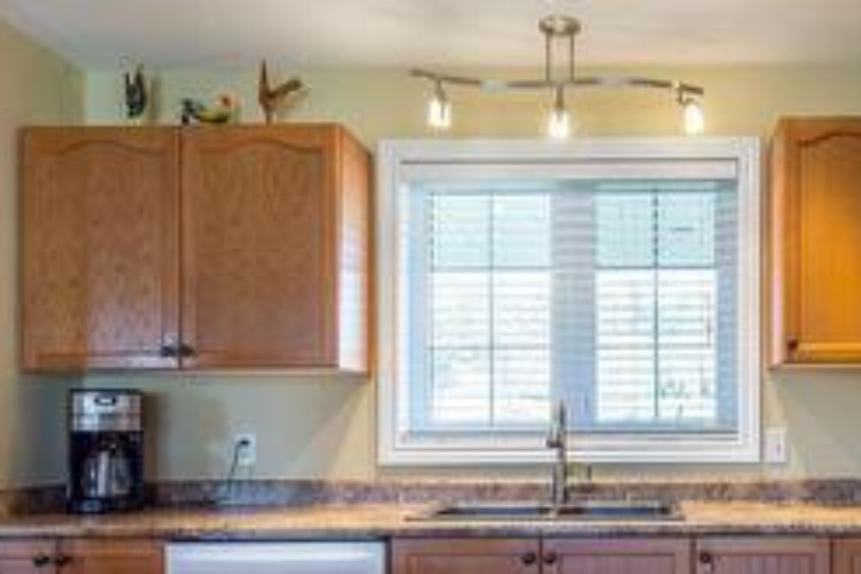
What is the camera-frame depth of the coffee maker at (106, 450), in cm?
325.0
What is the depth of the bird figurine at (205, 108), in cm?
337.4
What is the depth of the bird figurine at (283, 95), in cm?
344.3
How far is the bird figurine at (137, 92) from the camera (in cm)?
351.0
